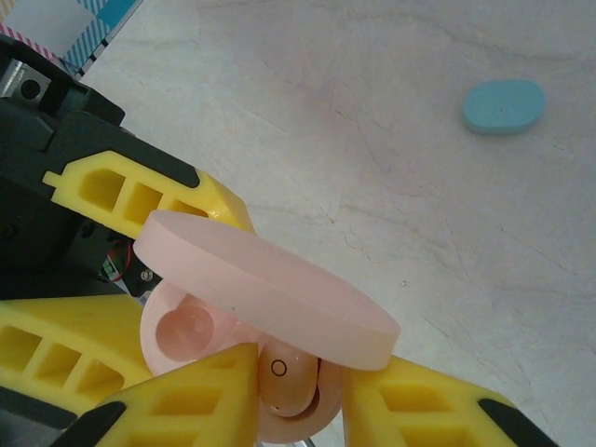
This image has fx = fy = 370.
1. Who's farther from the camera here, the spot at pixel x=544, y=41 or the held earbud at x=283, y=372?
the spot at pixel x=544, y=41
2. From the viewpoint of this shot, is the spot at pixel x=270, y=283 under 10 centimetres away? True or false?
true
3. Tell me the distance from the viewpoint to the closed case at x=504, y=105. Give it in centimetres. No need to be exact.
30 centimetres
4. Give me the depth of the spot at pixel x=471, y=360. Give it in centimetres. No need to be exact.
30 centimetres
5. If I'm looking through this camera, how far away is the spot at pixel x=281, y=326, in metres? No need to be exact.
0.06 metres
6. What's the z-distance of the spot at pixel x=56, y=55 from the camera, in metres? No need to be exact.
0.57 metres
